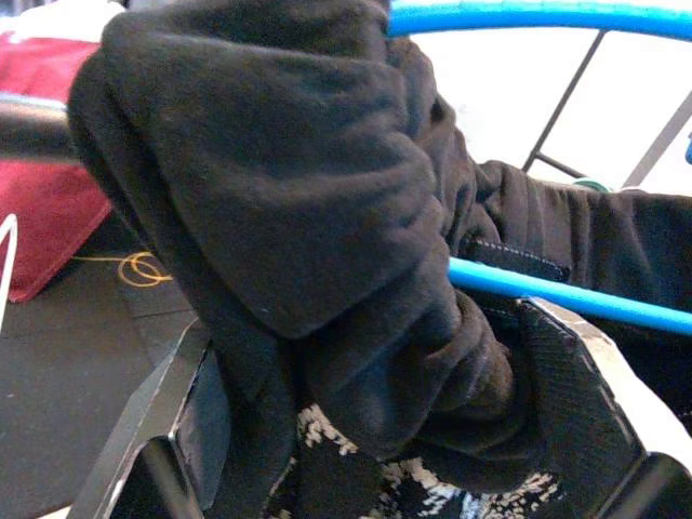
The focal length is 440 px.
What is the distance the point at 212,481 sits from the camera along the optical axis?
3.09 inches

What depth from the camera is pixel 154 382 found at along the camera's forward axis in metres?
0.075

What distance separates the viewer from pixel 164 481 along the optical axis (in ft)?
0.223

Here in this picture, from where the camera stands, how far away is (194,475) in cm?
7.2

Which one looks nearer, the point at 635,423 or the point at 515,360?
the point at 635,423

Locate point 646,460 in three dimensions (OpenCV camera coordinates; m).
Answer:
(0.044, 0.030, 0.064)

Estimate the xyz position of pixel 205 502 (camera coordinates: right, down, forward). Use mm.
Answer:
(-25, 43, 77)

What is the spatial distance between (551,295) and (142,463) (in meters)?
0.091

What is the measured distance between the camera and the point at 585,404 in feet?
0.253

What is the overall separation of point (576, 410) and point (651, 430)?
0.017m

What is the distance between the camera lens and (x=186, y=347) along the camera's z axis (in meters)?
0.081

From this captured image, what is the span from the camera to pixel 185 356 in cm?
7.9

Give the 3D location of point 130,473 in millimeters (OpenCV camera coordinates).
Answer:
(-31, 30, 62)

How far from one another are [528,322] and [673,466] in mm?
39

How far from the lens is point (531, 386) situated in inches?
3.79

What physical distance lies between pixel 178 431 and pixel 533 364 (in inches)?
2.95

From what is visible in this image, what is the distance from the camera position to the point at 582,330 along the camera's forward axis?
0.085 meters

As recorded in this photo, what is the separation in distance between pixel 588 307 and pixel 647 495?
45mm
